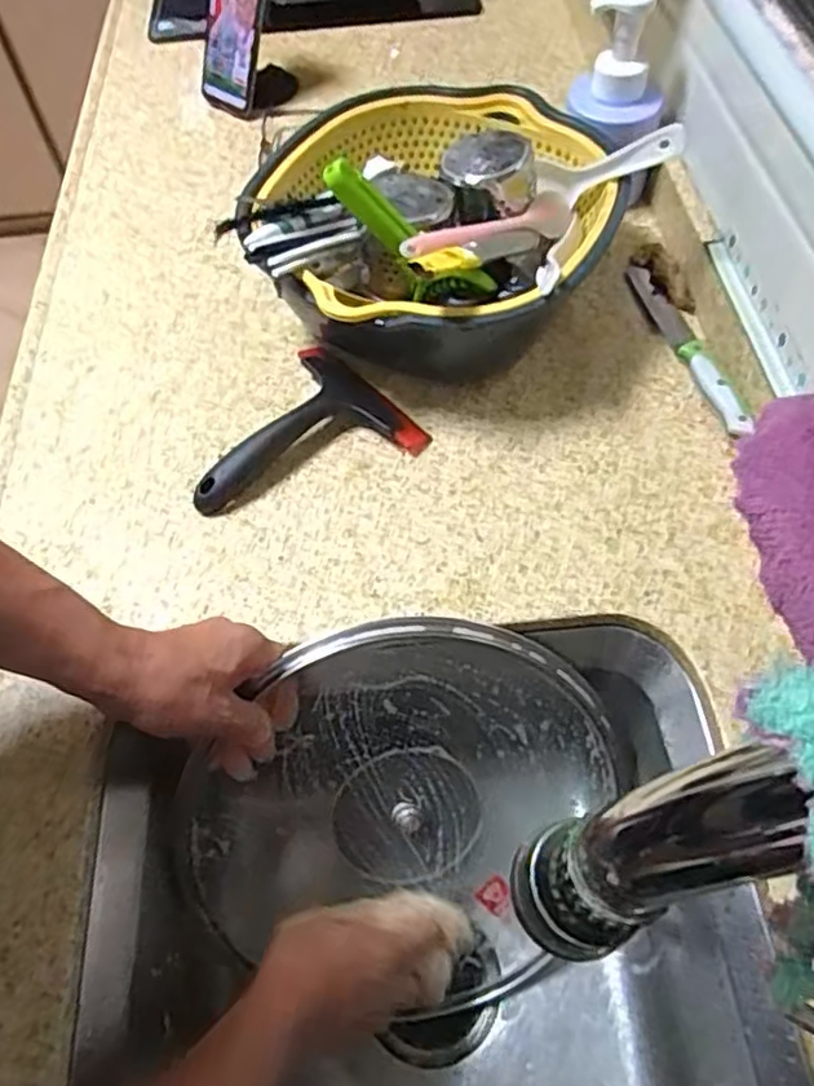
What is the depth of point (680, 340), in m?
0.61
